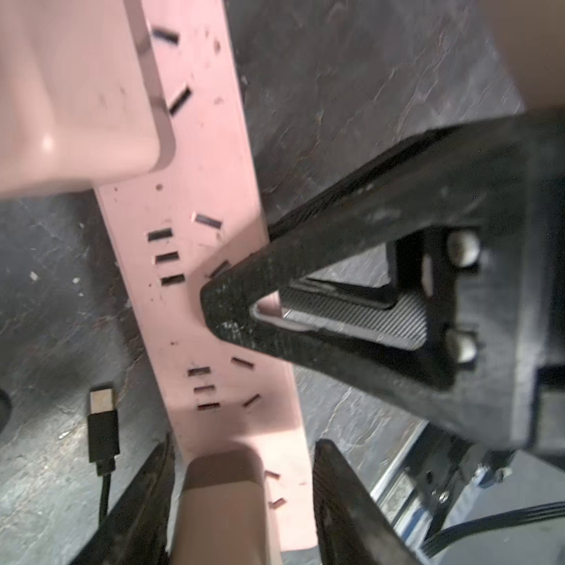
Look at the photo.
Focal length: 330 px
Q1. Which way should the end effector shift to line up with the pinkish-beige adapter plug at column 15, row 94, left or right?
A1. Left

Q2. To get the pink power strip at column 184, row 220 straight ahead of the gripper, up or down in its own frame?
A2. Up

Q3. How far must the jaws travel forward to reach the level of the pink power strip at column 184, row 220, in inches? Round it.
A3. 1 inch

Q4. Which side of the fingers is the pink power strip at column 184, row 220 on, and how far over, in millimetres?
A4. Left by 16 millimetres

